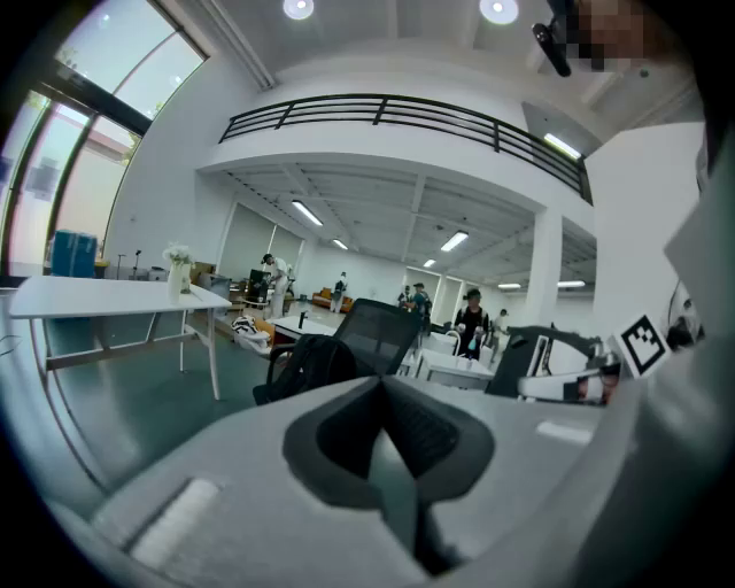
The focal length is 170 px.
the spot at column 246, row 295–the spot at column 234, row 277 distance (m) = 0.6
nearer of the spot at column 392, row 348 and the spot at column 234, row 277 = spot at column 392, row 348
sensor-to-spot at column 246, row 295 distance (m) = 4.0
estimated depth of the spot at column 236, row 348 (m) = 1.7
